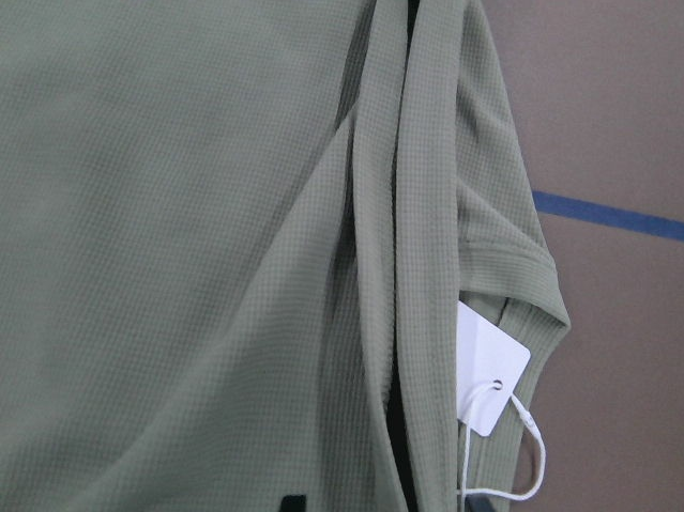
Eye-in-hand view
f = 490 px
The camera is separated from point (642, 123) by 24.8 cm.
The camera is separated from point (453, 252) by 19.8 cm.
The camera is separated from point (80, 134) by 20.0 cm.
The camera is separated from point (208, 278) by 18.9 cm.
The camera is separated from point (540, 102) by 24.2 cm.
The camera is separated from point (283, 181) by 20.7 cm.
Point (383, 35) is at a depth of 22.7 cm.
